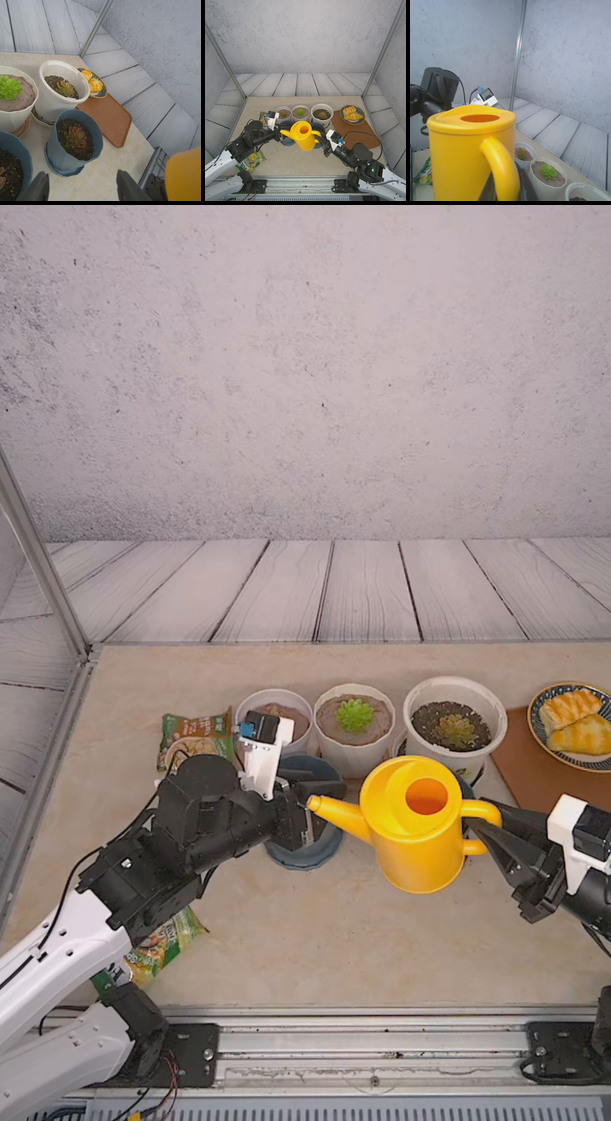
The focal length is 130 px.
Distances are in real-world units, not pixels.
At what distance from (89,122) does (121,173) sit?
285 mm

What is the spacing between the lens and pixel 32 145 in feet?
1.083

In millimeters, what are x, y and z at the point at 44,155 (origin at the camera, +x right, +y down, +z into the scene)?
(-162, 149, 334)

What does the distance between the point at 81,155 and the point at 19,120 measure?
0.170 metres

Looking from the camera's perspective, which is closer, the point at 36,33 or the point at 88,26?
the point at 36,33

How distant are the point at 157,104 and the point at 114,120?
0.243 m

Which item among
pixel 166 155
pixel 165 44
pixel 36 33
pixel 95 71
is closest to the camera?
pixel 36 33

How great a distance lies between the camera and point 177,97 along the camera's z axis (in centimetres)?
66.9

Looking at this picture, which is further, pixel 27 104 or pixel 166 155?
pixel 166 155

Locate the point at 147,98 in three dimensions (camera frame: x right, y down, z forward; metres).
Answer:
(0.246, -0.009, 0.733)

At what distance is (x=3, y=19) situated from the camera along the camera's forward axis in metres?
0.409

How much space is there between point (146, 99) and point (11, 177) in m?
0.686

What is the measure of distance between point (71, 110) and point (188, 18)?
599 millimetres

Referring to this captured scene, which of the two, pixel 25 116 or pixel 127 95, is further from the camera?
pixel 127 95

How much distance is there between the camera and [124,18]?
0.715 metres

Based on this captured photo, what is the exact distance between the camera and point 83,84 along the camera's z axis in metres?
0.418

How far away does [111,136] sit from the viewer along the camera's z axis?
558mm

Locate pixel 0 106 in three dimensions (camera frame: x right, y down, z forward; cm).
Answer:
(-20.7, 1.1, 22.7)

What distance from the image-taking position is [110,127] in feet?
1.938

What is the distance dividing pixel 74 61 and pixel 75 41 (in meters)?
0.110

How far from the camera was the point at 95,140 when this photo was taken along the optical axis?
0.355m

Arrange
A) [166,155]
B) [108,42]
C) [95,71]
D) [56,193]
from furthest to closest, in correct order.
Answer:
[95,71] → [108,42] → [166,155] → [56,193]

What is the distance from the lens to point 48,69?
0.393 meters
